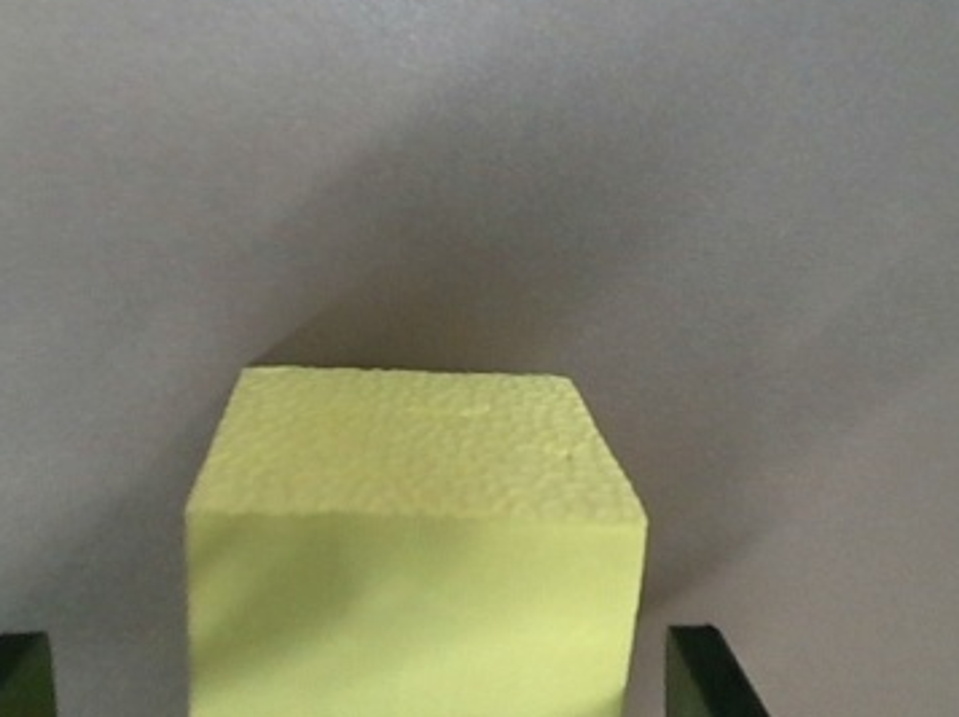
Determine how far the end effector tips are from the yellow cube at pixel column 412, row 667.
Estimated at 3.6 centimetres.
